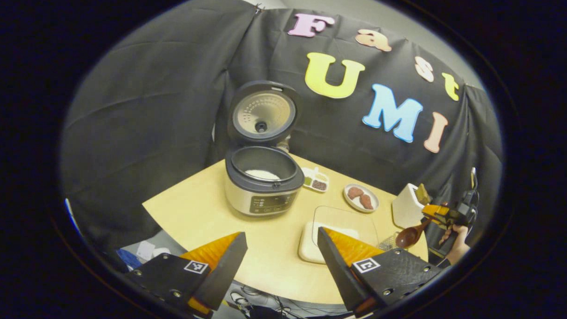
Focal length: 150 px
Report the depth value at the spot at pixel (365,126). I need it in inches. Round it. Reply in plain English.
Answer: It's roughly 31 inches from the lens.
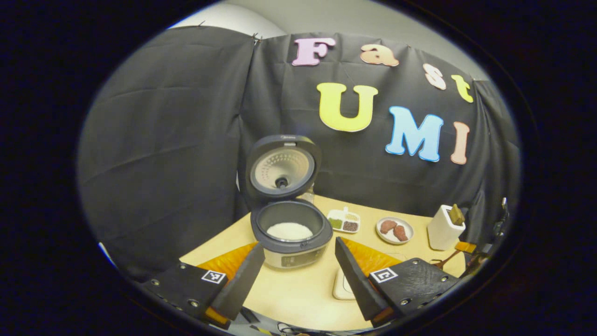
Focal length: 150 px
Report the depth value at the spot at pixel (176,202). I need it in inches. Round it. Reply in plain English.
Answer: It's roughly 25 inches from the lens.
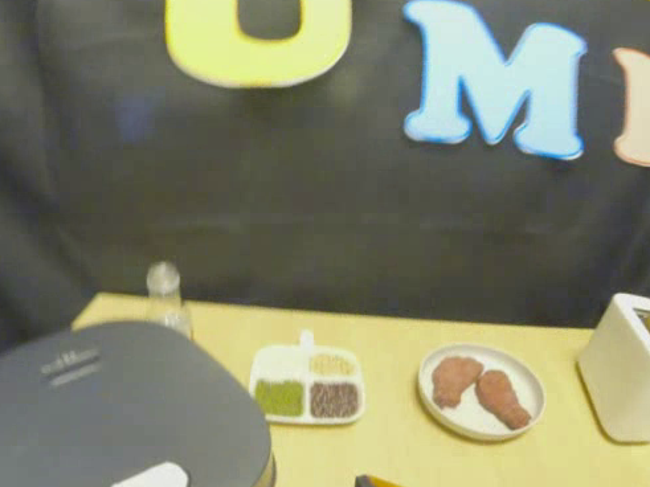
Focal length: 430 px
Report the depth value at the spot at pixel (363,483). I need it in inches. Round it. Reply in plain English.
Answer: It's roughly 5 inches from the lens.
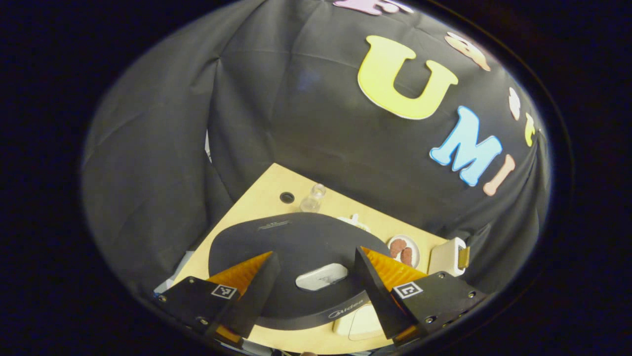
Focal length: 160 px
Report the depth value at the spot at pixel (354,97). I need it in inches. Round it. Reply in plain English.
Answer: It's roughly 17 inches from the lens.
